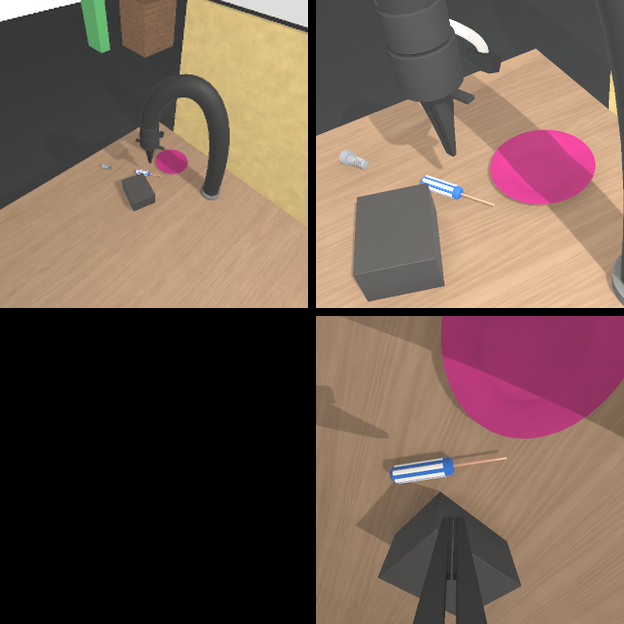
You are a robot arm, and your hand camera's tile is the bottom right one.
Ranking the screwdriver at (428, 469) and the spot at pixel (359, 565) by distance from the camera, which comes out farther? the spot at pixel (359, 565)
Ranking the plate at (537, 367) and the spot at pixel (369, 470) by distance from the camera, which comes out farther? the spot at pixel (369, 470)
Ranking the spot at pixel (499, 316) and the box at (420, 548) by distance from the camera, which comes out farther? the box at (420, 548)
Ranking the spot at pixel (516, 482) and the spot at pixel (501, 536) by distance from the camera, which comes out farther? the spot at pixel (501, 536)
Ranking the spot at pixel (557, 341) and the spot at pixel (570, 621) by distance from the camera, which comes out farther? the spot at pixel (570, 621)
